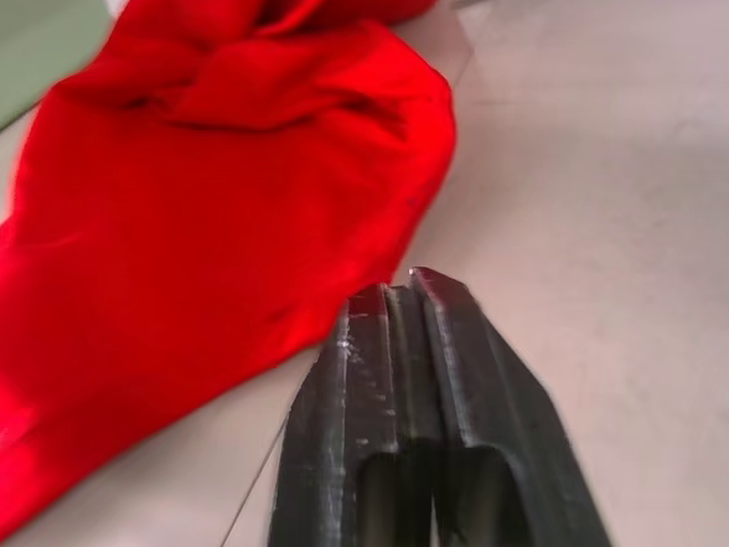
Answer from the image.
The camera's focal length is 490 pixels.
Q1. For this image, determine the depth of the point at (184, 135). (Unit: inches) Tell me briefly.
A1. The point at (184, 135) appears at a camera distance of 9 in.

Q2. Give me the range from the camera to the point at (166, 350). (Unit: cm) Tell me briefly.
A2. Measured from the camera, the point at (166, 350) is 16 cm away.

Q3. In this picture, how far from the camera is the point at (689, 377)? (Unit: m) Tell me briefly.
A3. The estimated depth of the point at (689, 377) from the camera is 0.12 m.

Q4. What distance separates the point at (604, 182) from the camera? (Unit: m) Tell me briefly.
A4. Seen from the camera, the point at (604, 182) lies at a depth of 0.17 m.

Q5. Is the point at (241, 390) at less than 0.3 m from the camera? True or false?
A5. True.

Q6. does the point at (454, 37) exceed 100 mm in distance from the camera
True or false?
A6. True.

